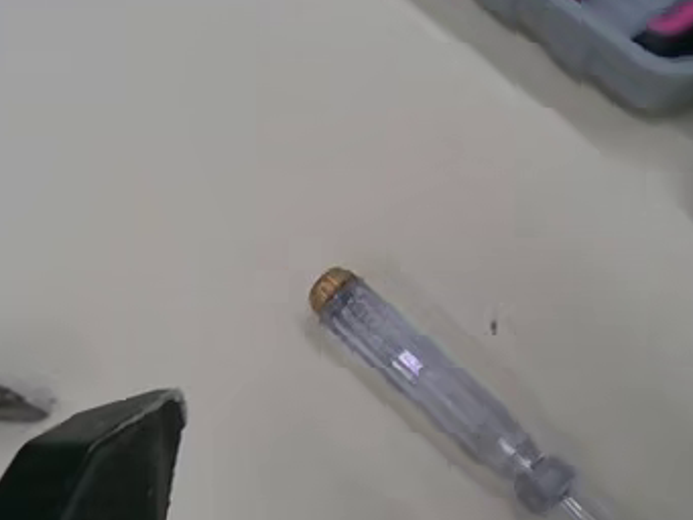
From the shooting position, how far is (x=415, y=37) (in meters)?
0.222

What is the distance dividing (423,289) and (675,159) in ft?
0.233

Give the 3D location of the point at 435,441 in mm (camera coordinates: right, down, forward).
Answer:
(20, 41, 176)

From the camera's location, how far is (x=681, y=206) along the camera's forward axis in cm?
19.1

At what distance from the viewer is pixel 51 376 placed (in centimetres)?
19.2

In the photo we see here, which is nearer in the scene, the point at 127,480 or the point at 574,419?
the point at 127,480

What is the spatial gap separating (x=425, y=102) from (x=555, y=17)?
0.038m

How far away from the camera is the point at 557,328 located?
0.600 ft

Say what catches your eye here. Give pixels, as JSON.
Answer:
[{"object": "clear-handled screwdriver", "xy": [509, 460]}]

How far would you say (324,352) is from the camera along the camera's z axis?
18.8 cm

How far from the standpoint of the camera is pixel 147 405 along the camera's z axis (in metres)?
0.091

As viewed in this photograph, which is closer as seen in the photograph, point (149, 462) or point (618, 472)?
point (149, 462)

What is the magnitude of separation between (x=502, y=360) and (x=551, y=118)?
66 mm

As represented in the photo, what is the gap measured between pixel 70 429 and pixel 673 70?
16.3 cm

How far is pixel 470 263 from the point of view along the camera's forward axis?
7.58 inches

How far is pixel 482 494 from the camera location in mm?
170

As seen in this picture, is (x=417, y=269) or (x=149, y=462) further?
(x=417, y=269)

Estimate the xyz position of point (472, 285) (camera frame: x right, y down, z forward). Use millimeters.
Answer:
(30, 6, 190)
